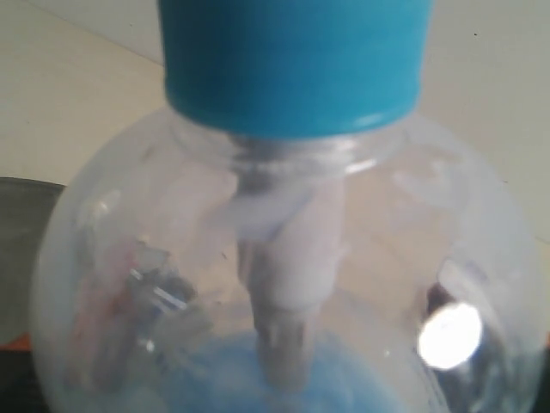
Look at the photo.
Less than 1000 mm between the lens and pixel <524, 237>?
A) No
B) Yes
B
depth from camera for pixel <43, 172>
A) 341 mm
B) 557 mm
A
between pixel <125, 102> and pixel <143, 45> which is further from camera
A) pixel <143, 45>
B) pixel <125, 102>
A
